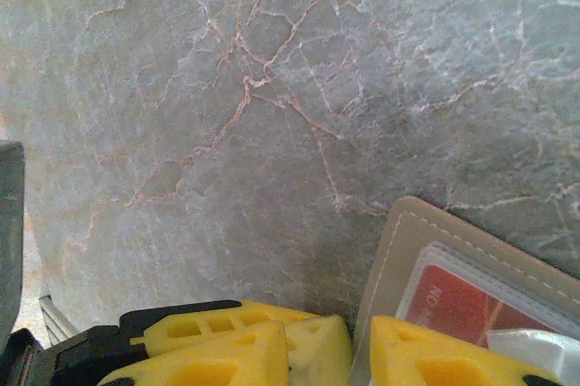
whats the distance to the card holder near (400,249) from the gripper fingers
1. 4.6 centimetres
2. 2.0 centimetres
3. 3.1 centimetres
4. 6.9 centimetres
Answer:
3. 3.1 centimetres
